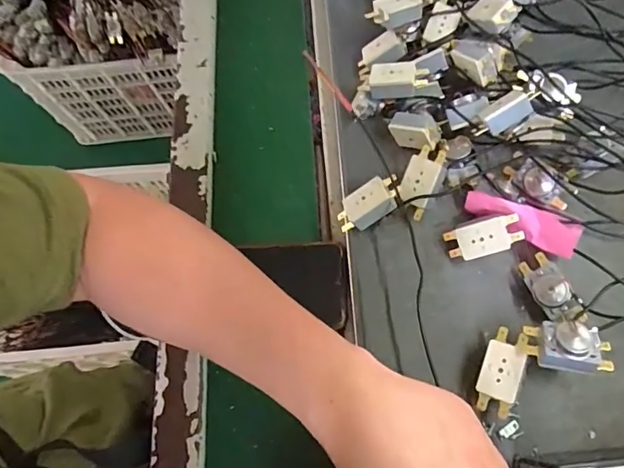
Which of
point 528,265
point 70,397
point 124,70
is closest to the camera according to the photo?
point 528,265

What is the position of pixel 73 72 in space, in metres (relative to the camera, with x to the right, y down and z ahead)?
(-0.493, -0.342, 1.071)

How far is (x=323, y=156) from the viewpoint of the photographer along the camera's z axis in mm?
481

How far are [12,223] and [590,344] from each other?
1.171 feet

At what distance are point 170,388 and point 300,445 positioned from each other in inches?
4.50

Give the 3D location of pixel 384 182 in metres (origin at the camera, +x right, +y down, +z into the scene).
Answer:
(0.061, -0.042, 0.383)

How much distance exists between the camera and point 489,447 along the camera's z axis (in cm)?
26.9

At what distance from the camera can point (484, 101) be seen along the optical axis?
15.30 inches

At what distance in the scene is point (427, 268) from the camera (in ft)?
1.239

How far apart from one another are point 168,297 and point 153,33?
2.704 feet

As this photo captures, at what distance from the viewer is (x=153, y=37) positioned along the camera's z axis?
98.4 centimetres

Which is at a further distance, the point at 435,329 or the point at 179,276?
the point at 435,329

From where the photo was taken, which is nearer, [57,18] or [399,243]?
[399,243]

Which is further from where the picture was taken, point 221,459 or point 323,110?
point 323,110

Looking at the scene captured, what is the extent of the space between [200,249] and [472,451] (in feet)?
0.668

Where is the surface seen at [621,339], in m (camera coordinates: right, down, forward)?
(0.242, 0.083, 0.344)

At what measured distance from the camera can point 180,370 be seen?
1.350ft

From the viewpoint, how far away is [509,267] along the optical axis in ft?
1.229

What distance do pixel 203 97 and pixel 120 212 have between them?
225 mm

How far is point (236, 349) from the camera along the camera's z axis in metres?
0.307

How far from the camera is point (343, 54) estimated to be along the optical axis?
0.508 meters

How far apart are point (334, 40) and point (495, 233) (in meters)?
0.289

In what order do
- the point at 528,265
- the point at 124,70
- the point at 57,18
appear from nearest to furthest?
the point at 528,265 < the point at 57,18 < the point at 124,70
